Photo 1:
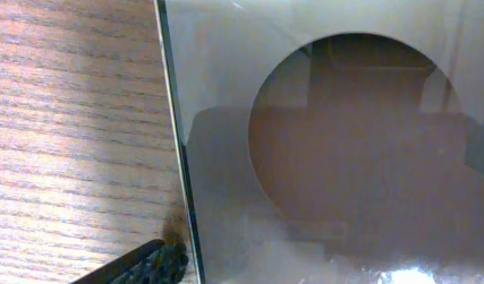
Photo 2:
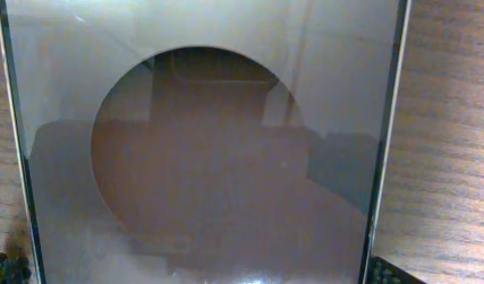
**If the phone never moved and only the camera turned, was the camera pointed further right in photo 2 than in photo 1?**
yes

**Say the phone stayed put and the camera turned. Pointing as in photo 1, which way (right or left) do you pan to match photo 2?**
right

